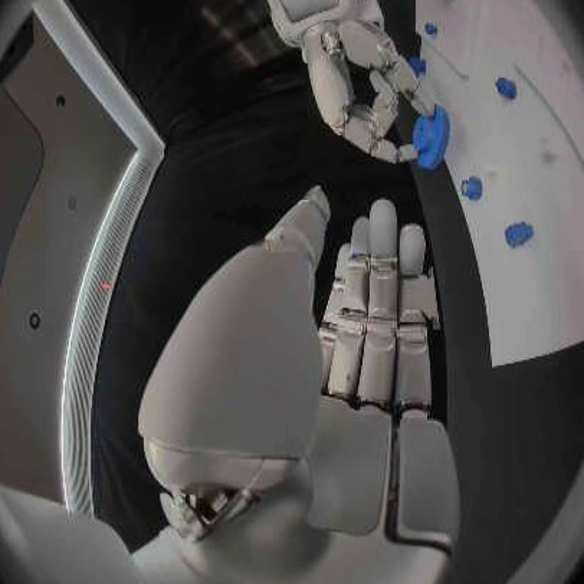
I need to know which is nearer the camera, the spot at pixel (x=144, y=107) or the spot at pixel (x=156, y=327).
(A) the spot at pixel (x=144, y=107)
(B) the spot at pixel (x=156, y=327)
(B) the spot at pixel (x=156, y=327)
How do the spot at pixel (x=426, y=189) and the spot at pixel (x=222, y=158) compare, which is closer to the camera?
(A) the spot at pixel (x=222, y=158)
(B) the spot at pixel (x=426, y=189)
(B) the spot at pixel (x=426, y=189)
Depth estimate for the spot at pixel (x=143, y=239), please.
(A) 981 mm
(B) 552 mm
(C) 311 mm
(A) 981 mm
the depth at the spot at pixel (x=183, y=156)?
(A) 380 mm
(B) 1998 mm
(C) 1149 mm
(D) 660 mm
(C) 1149 mm
